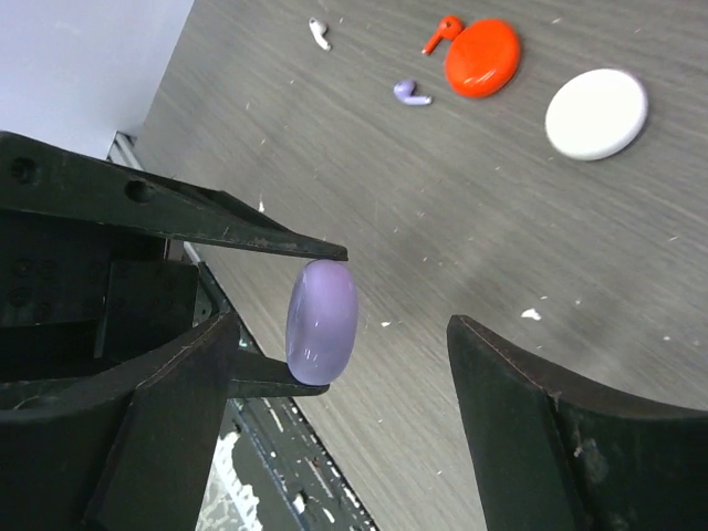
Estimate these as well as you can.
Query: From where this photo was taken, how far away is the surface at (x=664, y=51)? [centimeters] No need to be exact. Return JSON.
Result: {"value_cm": 23}
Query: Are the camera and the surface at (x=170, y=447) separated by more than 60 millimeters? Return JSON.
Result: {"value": true}
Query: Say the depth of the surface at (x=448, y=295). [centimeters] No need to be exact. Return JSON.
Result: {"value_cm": 30}
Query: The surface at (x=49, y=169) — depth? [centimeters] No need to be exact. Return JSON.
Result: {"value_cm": 13}
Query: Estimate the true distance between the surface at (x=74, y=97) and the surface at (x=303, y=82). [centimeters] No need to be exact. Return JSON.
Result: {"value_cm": 39}
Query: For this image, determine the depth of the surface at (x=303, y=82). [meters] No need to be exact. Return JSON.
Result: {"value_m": 0.41}
